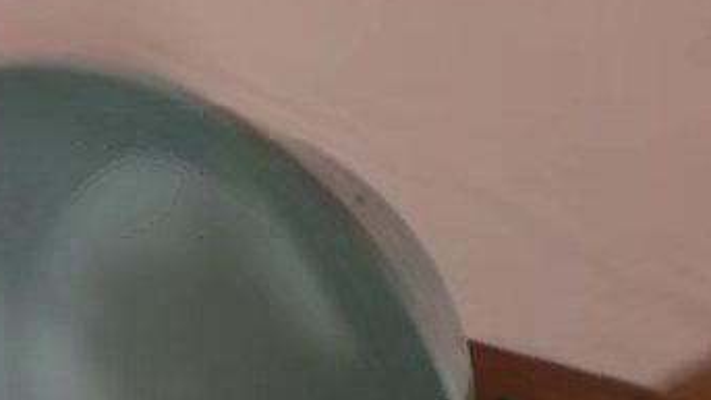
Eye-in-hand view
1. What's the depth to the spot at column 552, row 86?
It's 38 cm away.
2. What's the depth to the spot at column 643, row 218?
It's 47 cm away.
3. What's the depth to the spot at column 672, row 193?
It's 45 cm away.
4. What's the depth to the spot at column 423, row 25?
It's 34 cm away.
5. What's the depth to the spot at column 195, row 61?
It's 35 cm away.
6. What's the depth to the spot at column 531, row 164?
It's 42 cm away.
